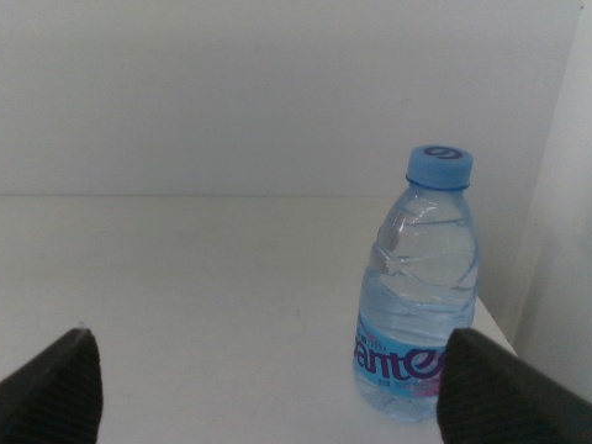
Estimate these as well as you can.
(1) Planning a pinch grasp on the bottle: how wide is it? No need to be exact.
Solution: About 6 centimetres.
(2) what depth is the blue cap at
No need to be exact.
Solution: About 27 centimetres.
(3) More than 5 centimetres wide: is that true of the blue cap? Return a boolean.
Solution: False
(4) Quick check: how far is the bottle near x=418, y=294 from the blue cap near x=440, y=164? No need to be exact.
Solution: About 7 centimetres.
